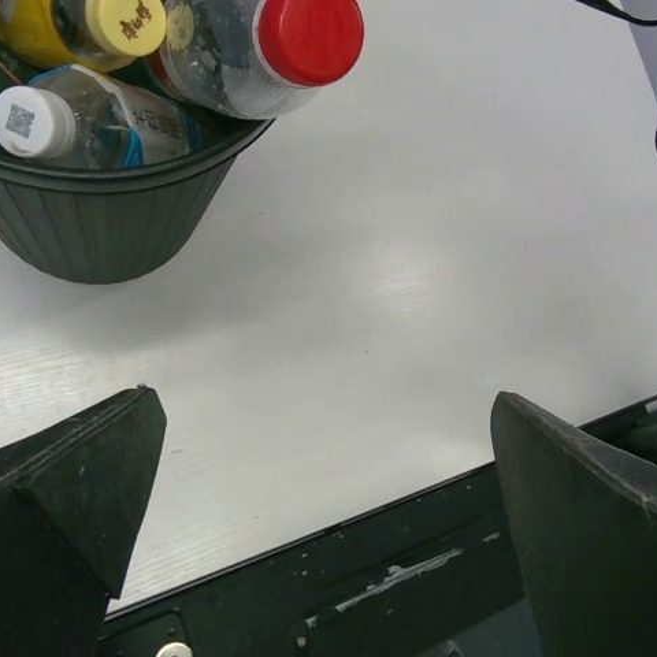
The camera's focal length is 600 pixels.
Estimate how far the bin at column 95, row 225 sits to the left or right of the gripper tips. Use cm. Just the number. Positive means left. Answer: 14.2
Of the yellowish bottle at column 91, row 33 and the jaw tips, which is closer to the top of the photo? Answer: the yellowish bottle at column 91, row 33
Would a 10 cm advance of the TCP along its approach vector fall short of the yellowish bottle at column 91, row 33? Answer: yes
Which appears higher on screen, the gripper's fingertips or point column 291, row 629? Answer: the gripper's fingertips
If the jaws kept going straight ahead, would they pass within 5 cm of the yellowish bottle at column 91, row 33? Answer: no
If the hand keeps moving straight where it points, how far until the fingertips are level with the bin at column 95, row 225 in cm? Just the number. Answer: 18.3
